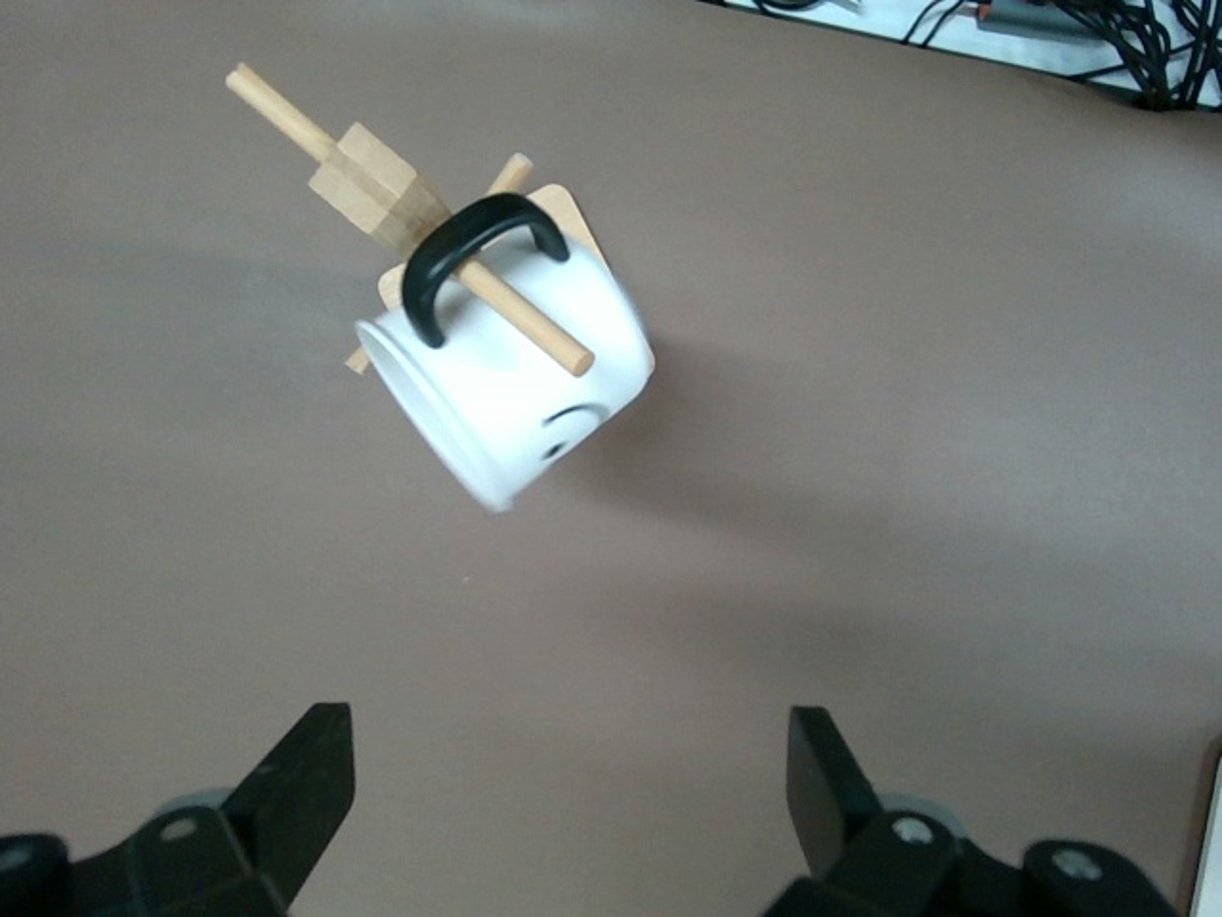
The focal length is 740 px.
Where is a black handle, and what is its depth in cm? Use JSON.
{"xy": [489, 218], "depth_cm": 24.0}
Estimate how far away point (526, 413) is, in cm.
28.6
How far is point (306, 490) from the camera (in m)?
0.573
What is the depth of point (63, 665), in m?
0.581
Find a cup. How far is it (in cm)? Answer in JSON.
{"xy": [493, 405], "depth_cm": 28.1}
